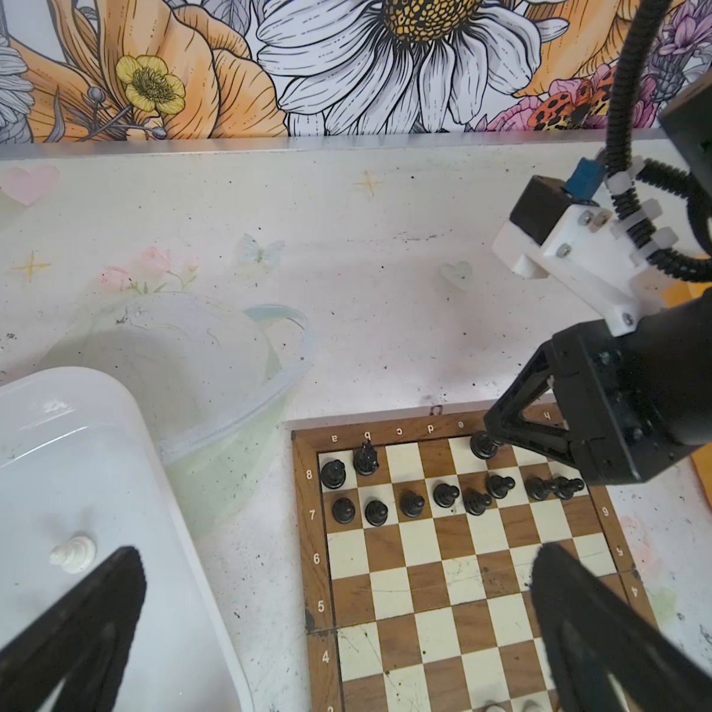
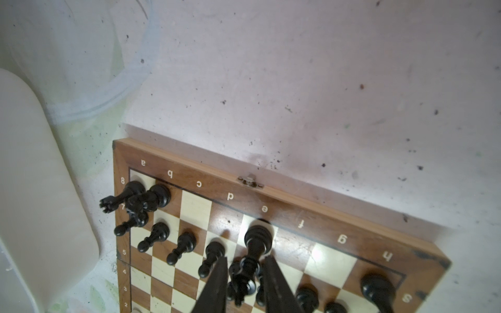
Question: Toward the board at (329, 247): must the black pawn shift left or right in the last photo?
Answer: right

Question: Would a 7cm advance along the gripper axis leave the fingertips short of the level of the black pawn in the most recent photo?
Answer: no

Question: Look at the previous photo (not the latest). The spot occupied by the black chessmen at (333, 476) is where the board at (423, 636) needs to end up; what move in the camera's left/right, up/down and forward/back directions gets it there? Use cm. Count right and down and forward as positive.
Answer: [-5.8, -8.9, 1.9]

